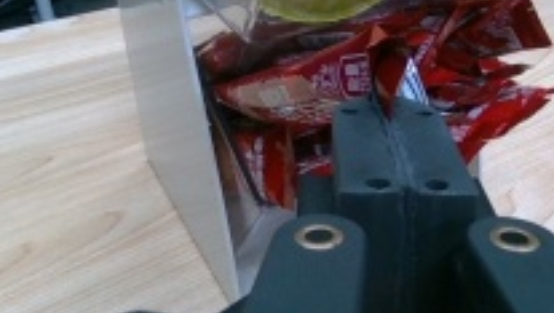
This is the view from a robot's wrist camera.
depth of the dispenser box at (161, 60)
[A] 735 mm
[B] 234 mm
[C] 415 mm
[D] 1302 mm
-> [B]
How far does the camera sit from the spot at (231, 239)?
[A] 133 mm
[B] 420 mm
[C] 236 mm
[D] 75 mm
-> [C]
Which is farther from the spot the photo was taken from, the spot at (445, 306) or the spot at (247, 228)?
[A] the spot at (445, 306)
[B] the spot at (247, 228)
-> [B]
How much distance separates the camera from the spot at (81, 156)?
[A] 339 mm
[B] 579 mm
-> [A]
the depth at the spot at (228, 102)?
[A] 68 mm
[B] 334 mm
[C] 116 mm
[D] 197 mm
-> [D]
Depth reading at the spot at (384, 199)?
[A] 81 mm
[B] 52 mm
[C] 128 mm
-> [A]
